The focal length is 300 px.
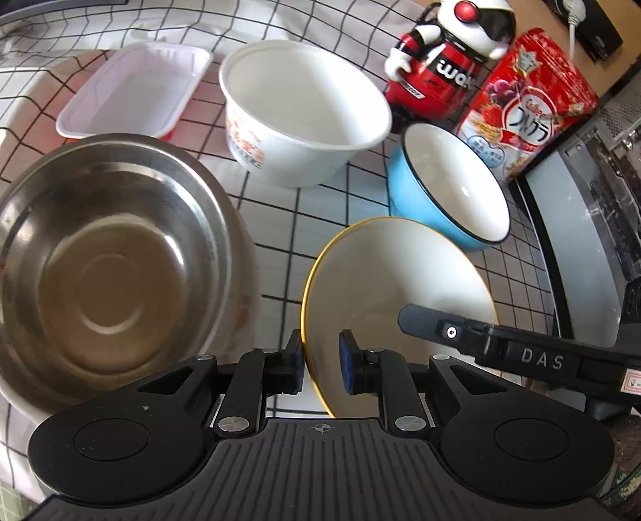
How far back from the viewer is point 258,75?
0.234 m

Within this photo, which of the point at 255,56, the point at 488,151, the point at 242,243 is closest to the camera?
the point at 242,243

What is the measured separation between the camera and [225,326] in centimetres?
13.6

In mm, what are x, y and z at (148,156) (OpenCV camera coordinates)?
(-108, -67, 156)

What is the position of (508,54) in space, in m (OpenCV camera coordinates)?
(0.209, -0.235, 0.224)

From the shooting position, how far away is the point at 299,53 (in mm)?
238

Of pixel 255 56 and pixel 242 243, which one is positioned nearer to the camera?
pixel 242 243

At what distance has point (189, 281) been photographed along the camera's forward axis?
17.7cm

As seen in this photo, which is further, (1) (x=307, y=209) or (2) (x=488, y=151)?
(2) (x=488, y=151)

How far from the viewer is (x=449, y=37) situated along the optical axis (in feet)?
0.776

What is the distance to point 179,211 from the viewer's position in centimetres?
17.3

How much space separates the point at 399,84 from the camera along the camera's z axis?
0.308 metres

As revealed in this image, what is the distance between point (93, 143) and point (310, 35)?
11.68 inches

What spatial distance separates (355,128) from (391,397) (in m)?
0.248

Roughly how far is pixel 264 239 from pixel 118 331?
129 mm

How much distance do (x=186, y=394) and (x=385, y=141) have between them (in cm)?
35.9

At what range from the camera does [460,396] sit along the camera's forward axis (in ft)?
0.220

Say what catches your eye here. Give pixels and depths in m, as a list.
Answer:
- steel bowl (108, 257): 0.167 m
- blue bowl (444, 188): 0.304 m
- red cereal bag (529, 108): 0.293 m
- tall white bowl (300, 108): 0.285 m
